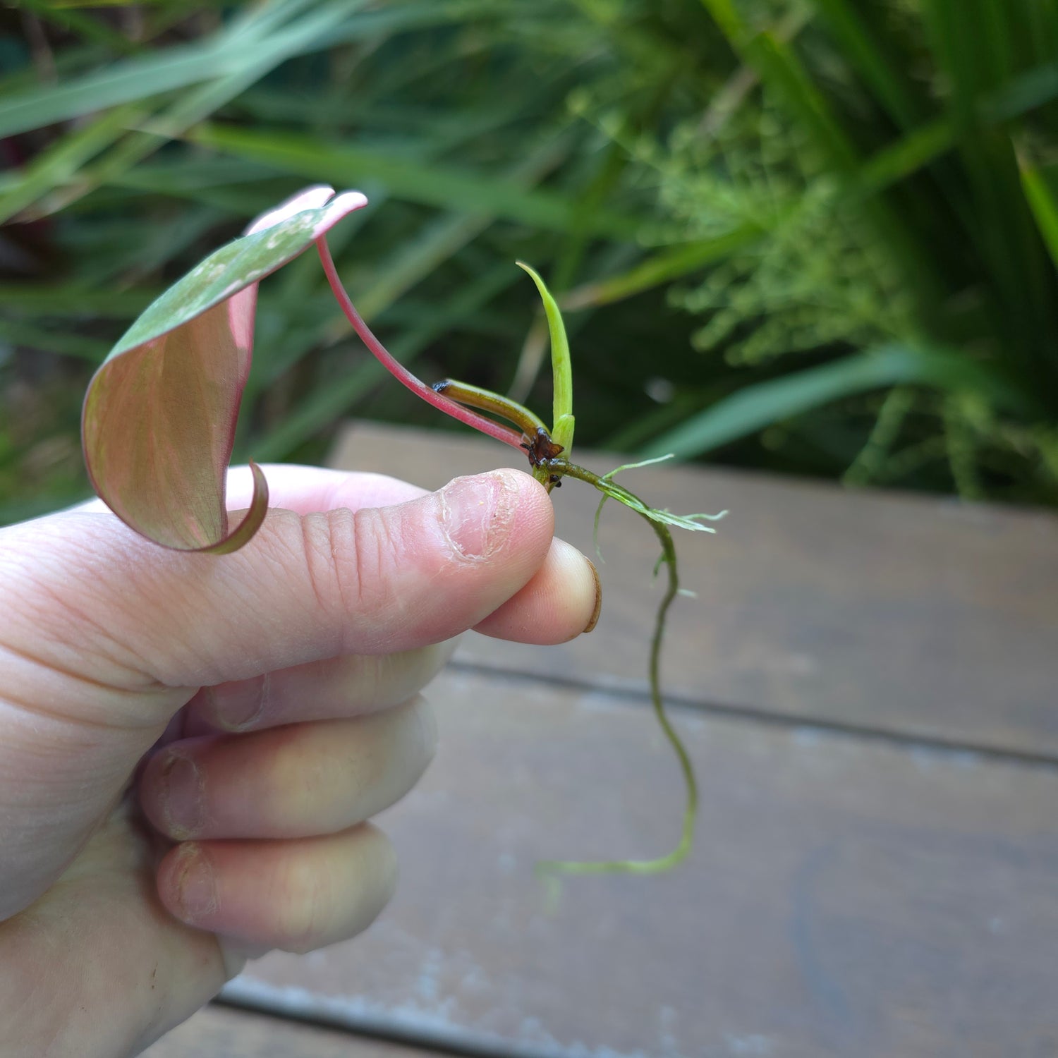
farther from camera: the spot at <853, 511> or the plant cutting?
the spot at <853, 511>

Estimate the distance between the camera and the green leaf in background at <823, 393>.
45.3 centimeters

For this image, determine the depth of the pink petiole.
24.2 centimeters

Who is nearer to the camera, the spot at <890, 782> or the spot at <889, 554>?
the spot at <890, 782>

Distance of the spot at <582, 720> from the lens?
39.7 centimeters

